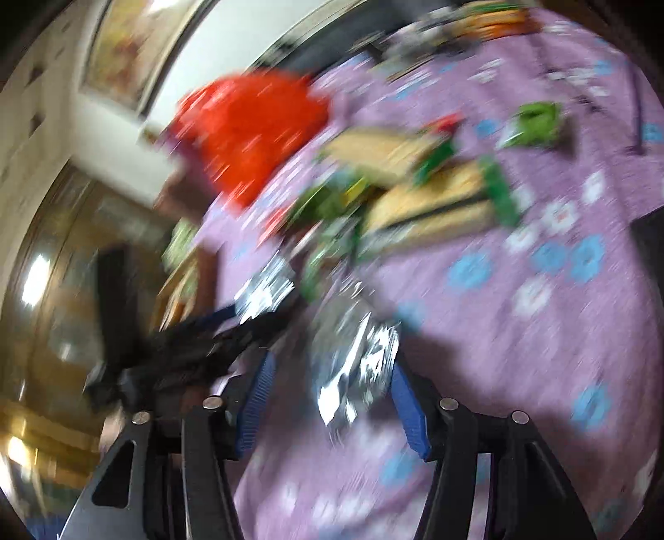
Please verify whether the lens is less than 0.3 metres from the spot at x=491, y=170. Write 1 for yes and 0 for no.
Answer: 1
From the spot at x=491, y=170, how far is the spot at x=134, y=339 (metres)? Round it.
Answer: 0.25 metres
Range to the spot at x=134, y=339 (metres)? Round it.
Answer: 0.13 metres
